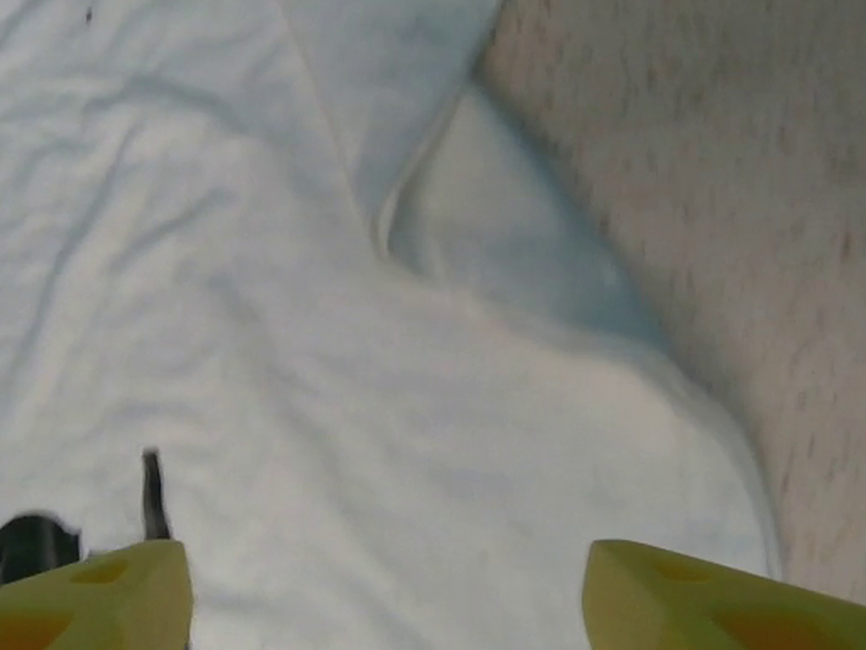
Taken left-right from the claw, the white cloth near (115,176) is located 4.2 in to the left.
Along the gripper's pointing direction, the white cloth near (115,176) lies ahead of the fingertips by 7.6 in.
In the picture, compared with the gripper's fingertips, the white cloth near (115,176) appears higher.
